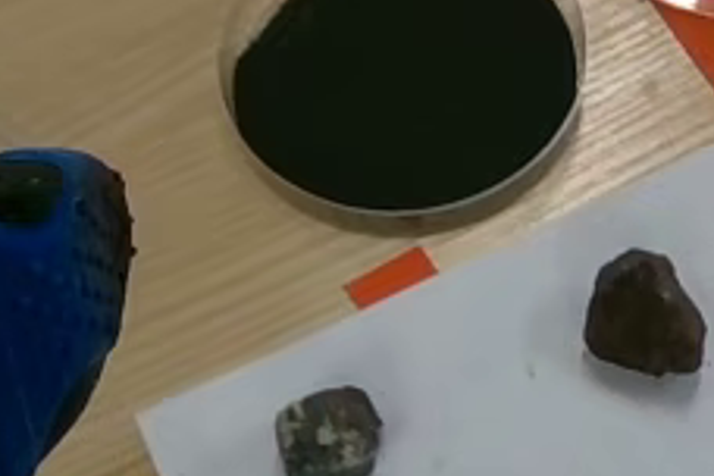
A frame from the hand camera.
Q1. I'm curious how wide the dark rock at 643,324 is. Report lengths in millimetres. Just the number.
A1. 25

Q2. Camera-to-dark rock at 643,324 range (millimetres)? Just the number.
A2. 262

